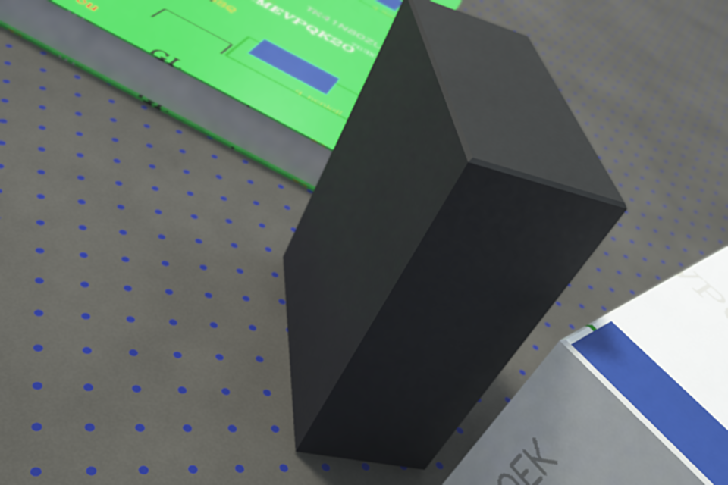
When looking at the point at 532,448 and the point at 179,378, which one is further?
the point at 179,378

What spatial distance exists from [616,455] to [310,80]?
203mm

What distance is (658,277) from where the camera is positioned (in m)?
0.363

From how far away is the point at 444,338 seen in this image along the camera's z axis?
0.187 meters

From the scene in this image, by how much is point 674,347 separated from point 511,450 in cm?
4.6

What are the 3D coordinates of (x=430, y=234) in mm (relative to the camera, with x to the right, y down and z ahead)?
(14, -2, 165)

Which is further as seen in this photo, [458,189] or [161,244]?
[161,244]

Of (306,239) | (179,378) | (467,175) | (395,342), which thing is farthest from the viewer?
(306,239)

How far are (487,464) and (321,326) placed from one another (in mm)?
55

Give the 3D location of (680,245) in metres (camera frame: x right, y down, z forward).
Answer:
(0.157, 0.001, 0.397)

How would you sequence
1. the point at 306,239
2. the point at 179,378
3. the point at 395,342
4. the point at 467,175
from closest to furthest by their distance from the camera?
the point at 467,175 < the point at 395,342 < the point at 179,378 < the point at 306,239

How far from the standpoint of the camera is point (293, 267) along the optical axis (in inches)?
9.89

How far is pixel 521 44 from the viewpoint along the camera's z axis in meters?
0.215

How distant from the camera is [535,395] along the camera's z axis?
183 mm

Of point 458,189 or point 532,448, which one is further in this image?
point 532,448

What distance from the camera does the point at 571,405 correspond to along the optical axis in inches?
6.98

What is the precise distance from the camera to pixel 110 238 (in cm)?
24.2

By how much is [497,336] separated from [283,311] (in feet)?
0.269

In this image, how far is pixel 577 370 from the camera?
17.4cm

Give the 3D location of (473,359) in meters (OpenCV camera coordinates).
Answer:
(0.026, 0.028, 0.193)

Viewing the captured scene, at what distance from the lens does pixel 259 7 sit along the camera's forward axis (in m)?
0.356

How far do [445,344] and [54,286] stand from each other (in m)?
0.109

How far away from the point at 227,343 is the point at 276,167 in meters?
0.094
